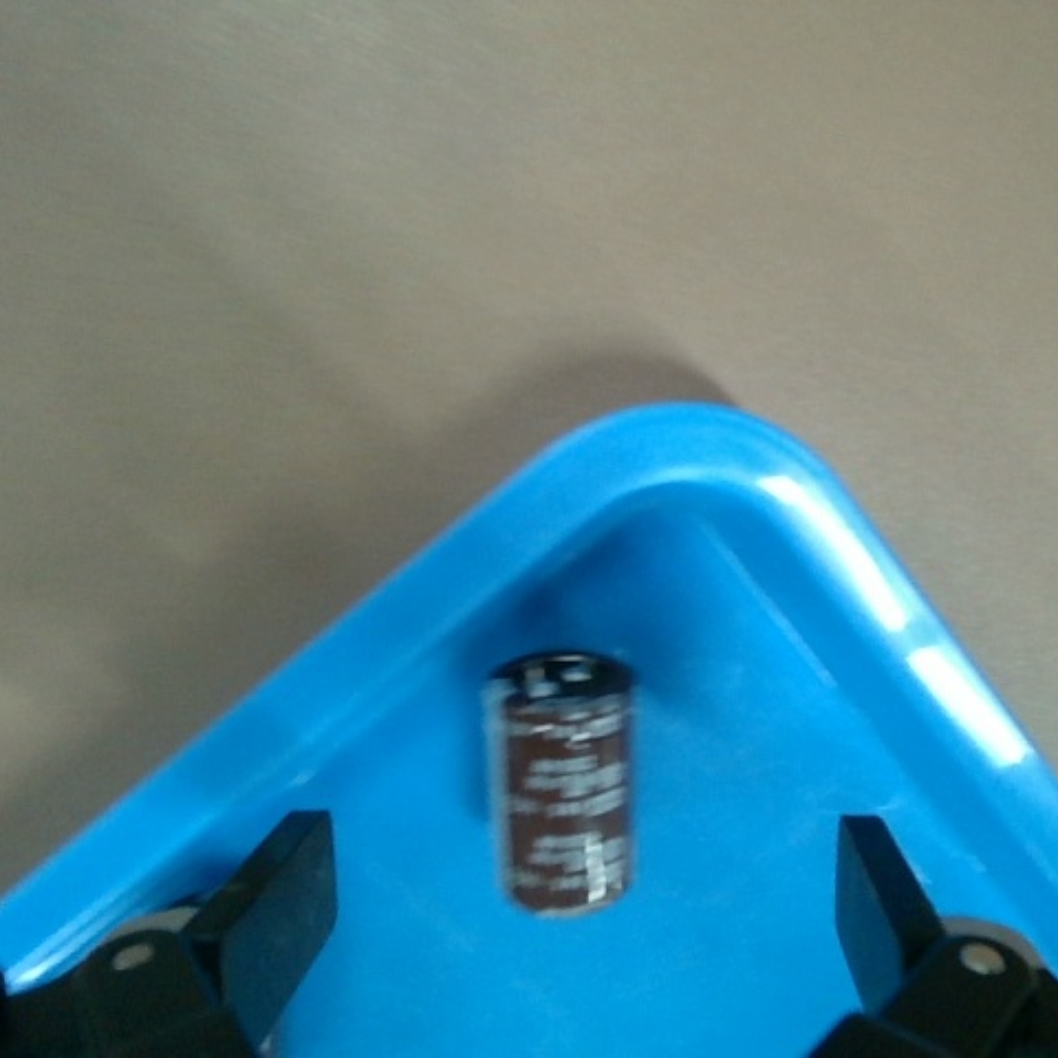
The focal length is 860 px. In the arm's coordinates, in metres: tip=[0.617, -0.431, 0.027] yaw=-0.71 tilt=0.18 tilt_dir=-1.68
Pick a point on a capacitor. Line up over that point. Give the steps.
Capacitor: at (563, 781)
Where the gripper would land: (586, 861)
Error right in the image: about -0.003 m
Error up in the image: about 0.019 m
Image right, in the arm's axes = (cos(yaw), sin(yaw)) = (cos(-0.71), sin(-0.71)) = (0.758, -0.652)
Image up, in the arm's axes = (-sin(yaw), cos(yaw)) = (0.652, 0.758)
Move = error right * image right + error up * image up = -0.003 * (0.758, -0.652) + 0.019 * (0.652, 0.758) = (0.010, 0.016) m
New position = tip + move = (0.617, -0.431) + (0.010, 0.016) = (0.627, -0.415) m
Distance to move = sqrt(0.010^2 + 0.016^2) = 0.019 m
Lined up before moving (within 0.02 m)? 0.019 < 0.02, so yes
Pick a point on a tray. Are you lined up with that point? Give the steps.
Tray: at (679, 455)
Where the gripper would land: (586, 861)
Error right in the image: about 0.019 m
Error up in the image: about 0.078 m
Image right, in the arm's axes = (cos(yaw), sin(yaw)) = (cos(-0.71), sin(-0.71)) = (0.758, -0.652)
Image up, in the arm's axes = (-sin(yaw), cos(yaw)) = (0.652, 0.758)
Move = error right * image right + error up * image up = 0.019 * (0.758, -0.652) + 0.078 * (0.652, 0.758) = (0.065, 0.047) m
New position = tip + move = (0.617, -0.431) + (0.065, 0.047) = (0.682, -0.384) m
Distance to move = sqrt(0.065^2 + 0.047^2) = 0.080 m
Lined up (within 0.02 m)? 0.080 >= 0.02, so no
